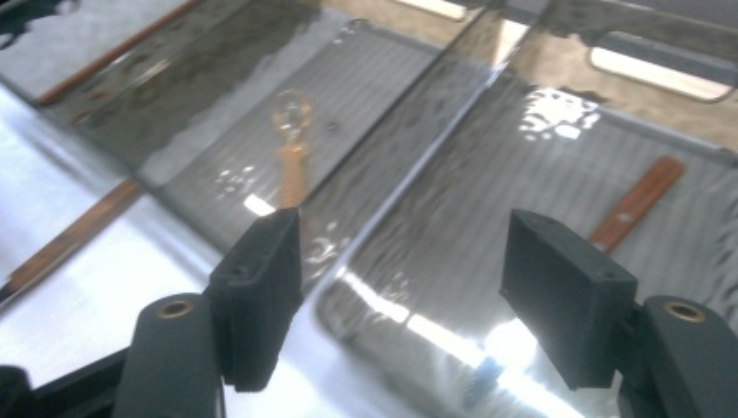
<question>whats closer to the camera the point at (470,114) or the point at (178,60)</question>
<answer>point at (470,114)</answer>
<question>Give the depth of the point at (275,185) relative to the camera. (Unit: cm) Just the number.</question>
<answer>27.8</answer>
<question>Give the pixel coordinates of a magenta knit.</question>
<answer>Not in the image.</answer>
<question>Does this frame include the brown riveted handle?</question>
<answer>Yes.</answer>
